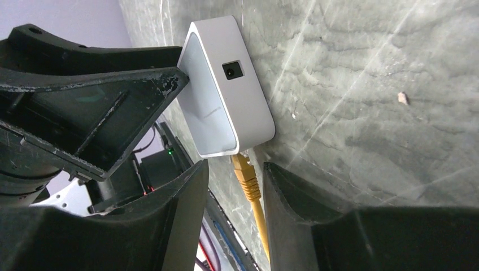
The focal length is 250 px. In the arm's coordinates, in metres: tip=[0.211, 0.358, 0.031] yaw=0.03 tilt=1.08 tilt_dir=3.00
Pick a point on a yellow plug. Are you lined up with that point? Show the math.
Yellow plug: at (245, 172)
Spot straight below the gripper: (240, 162)
Error right in the image ≈ 0.005 m
Error up in the image ≈ -0.004 m
Image right, in the arm's axes = (cos(yaw), sin(yaw)) = (cos(0.03), sin(0.03)) = (1.000, 0.030)
Image up, in the arm's axes = (-sin(yaw), cos(yaw)) = (-0.030, 1.000)
Move = error right · image right + error up · image up = 0.005 · (1.000, 0.030) + (-0.004) · (-0.030, 1.000) = (0.005, -0.004) m
Target = tip + move = (0.211, 0.358) + (0.005, -0.004) = (0.216, 0.354) m
Distance to move = √(0.005² + (-0.004)²) = 0.006 m
Lined up (within 0.02 m)? 0.006 < 0.02, so yes
